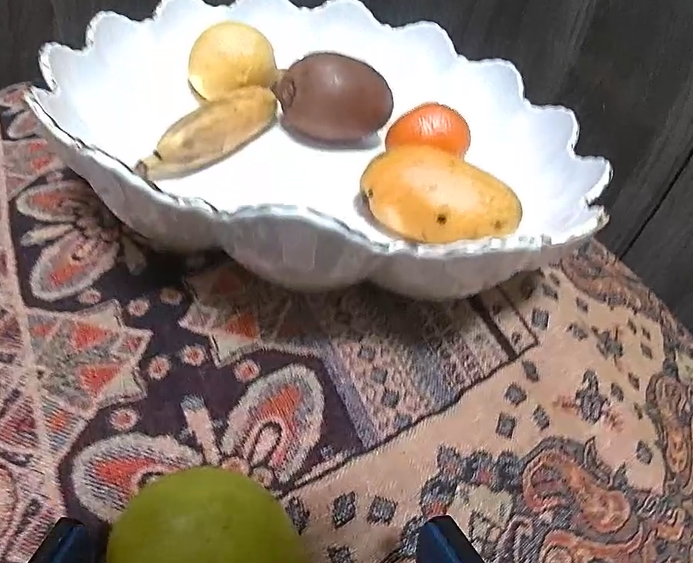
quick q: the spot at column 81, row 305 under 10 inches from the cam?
Yep.
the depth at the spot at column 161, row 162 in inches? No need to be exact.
8
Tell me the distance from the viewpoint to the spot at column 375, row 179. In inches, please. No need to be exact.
8
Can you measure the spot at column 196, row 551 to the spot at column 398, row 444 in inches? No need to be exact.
4
